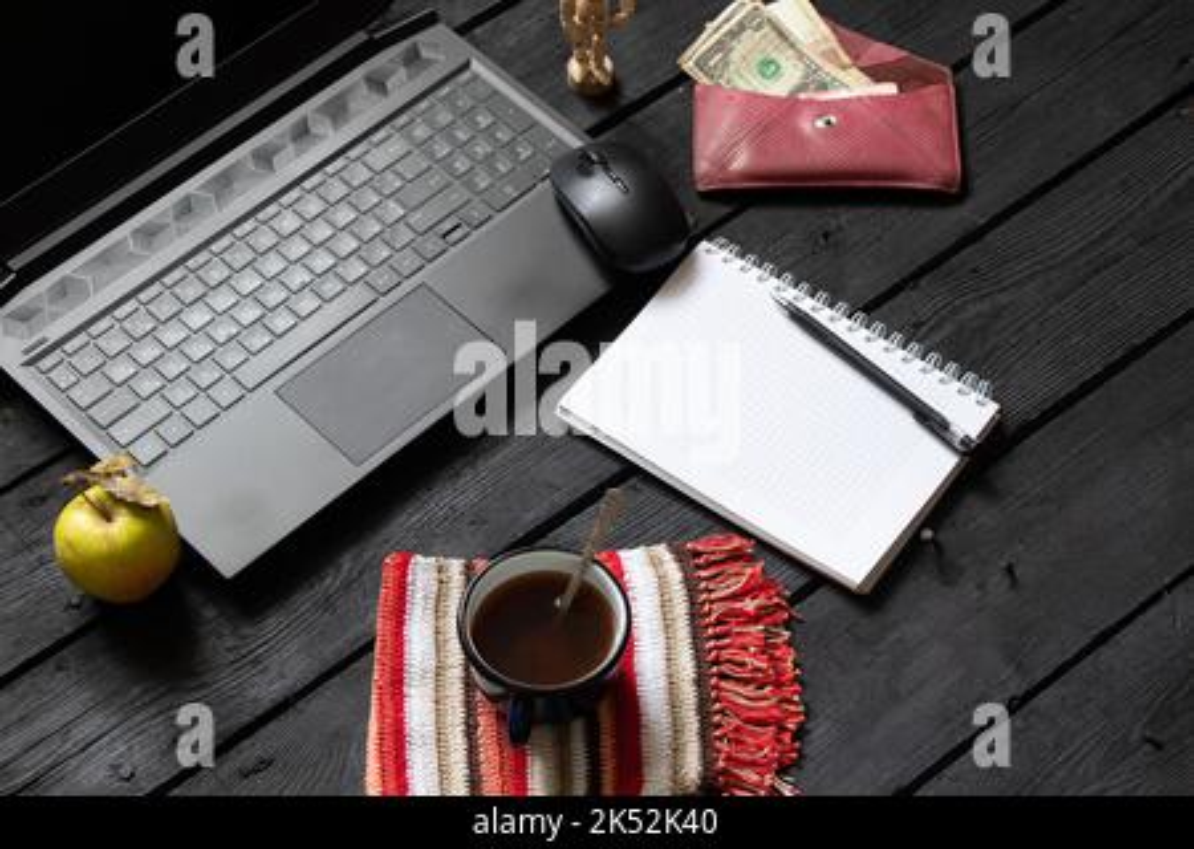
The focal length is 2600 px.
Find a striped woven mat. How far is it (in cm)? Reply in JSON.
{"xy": [643, 717], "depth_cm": 148.7}
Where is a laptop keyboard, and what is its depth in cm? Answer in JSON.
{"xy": [298, 269], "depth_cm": 162.0}
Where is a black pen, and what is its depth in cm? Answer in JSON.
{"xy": [879, 378], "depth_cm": 157.9}
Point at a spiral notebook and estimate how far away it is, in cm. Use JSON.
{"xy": [781, 415], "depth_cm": 157.3}
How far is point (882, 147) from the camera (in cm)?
166.6
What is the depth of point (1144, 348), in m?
1.608
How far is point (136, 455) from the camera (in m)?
1.549
